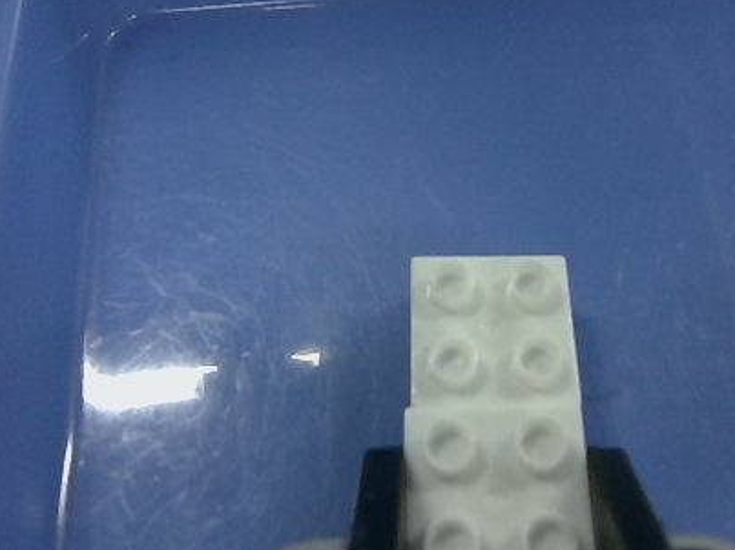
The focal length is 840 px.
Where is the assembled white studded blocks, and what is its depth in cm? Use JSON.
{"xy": [489, 343], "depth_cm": 16.5}
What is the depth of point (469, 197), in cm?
20.5
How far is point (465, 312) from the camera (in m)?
0.168
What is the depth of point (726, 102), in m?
0.223
